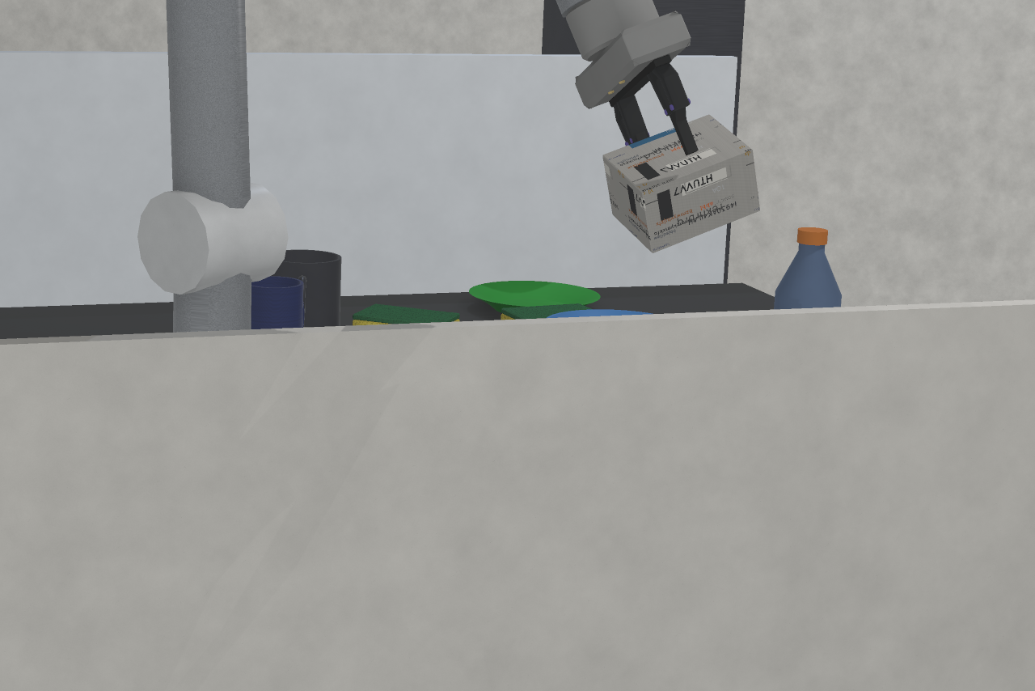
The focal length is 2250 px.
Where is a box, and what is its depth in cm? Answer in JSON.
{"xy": [682, 184], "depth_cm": 175.5}
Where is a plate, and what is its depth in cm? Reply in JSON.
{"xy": [531, 294], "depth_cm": 289.0}
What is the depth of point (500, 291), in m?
2.880
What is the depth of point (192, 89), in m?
2.083
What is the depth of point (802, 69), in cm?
573.8
